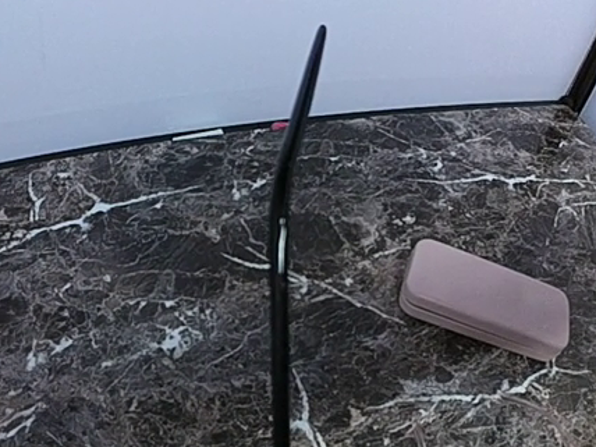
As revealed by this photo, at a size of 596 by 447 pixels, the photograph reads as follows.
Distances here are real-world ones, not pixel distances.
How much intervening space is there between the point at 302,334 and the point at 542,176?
0.41m

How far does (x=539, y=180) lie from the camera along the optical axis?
1.865ft

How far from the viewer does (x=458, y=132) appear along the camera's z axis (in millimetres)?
608

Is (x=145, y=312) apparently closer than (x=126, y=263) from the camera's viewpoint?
Yes

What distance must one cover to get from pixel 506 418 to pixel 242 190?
32.7 cm

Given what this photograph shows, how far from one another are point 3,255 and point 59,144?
16.3cm

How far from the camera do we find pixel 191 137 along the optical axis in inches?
20.65

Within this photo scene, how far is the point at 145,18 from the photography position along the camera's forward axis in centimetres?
42.9

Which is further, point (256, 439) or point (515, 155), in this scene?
point (515, 155)

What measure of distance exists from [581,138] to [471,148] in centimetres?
24.5

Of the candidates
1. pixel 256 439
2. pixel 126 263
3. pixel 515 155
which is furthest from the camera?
pixel 515 155

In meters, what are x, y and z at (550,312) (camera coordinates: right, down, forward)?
(0.231, 0.081, 0.390)

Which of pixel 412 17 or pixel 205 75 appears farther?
pixel 412 17

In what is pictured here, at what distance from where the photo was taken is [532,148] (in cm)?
61.7

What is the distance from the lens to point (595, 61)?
709mm

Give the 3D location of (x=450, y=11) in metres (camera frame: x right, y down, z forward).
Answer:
(0.199, -0.271, 0.554)

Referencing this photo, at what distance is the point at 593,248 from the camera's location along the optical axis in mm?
500

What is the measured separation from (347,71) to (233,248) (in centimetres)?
28.2

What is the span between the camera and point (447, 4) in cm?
54.3

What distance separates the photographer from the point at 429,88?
644 mm

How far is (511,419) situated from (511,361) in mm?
56

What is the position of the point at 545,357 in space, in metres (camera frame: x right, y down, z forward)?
(0.223, 0.120, 0.381)

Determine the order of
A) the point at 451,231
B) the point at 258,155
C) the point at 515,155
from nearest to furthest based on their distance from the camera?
the point at 451,231 → the point at 258,155 → the point at 515,155
